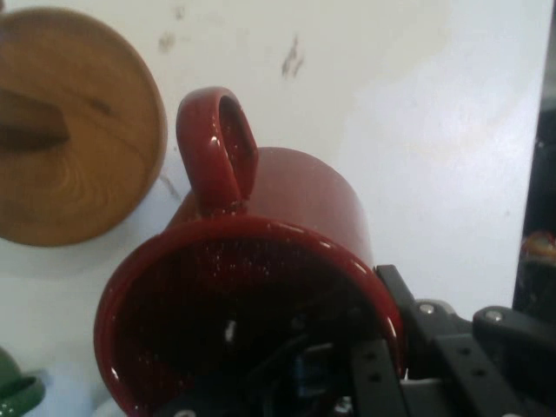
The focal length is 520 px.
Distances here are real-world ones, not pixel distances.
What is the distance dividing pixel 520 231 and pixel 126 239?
0.250 meters

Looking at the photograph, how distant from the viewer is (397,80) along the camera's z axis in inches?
13.04

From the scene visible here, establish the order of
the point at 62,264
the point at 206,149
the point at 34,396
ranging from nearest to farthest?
the point at 206,149
the point at 34,396
the point at 62,264

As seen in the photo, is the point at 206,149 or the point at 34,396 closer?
the point at 206,149

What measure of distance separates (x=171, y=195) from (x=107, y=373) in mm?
198

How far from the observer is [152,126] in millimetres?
329

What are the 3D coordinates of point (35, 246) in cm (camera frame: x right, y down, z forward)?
(-15.3, 2.4, 33.3)

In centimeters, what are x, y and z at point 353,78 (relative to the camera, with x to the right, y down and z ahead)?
(4.7, -8.2, 33.3)

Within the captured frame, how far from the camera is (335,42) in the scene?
33.3 centimetres

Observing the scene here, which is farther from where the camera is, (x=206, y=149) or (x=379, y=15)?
(x=379, y=15)

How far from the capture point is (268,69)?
33.5cm

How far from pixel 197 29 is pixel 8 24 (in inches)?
4.63

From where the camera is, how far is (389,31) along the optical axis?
33.1 cm

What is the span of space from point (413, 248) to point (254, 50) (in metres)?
0.161

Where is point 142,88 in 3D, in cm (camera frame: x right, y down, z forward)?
(-8.5, -7.5, 33.0)

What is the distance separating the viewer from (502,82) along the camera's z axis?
328 millimetres

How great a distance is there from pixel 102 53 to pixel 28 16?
51mm

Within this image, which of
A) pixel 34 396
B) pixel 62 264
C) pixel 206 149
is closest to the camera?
pixel 206 149

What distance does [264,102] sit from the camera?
1.103 feet

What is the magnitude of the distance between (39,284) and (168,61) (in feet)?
0.552

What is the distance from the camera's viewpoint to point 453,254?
333 millimetres

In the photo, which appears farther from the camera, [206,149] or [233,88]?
[233,88]

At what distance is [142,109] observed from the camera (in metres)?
0.330
